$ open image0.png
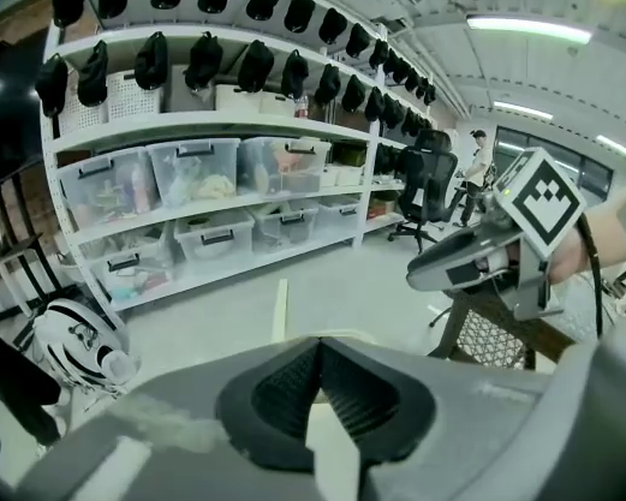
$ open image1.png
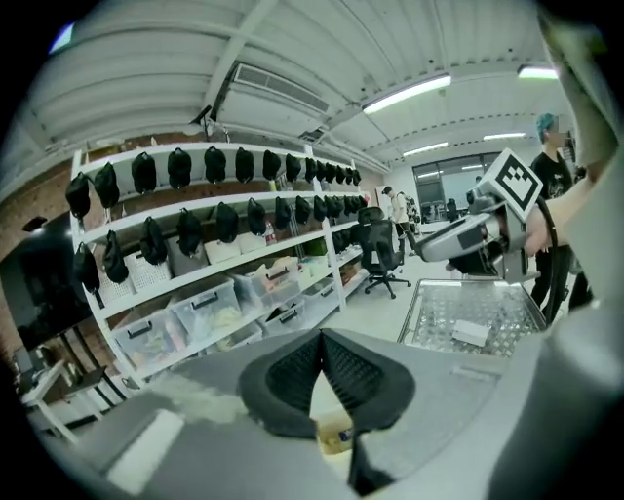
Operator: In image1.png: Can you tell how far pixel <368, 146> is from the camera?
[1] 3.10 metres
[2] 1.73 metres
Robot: 1
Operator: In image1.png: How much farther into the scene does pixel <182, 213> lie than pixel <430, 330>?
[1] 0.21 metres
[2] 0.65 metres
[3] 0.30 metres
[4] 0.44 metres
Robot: 1
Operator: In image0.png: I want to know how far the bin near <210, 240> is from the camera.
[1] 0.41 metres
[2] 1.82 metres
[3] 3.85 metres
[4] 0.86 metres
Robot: 4
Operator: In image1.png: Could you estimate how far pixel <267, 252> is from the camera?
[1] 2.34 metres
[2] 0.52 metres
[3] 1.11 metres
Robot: 3
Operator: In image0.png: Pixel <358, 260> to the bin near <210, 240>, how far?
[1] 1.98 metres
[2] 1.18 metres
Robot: 2
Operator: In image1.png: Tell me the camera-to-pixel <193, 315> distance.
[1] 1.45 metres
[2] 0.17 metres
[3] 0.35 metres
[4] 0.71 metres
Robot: 4
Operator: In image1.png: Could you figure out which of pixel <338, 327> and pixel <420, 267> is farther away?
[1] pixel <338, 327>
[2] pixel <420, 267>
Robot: 2
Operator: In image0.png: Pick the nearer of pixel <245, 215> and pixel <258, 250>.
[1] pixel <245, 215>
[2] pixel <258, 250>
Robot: 1
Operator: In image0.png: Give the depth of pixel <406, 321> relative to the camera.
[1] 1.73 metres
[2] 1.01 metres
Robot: 2
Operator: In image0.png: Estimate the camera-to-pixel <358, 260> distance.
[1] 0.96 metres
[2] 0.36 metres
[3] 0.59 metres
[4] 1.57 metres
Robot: 4
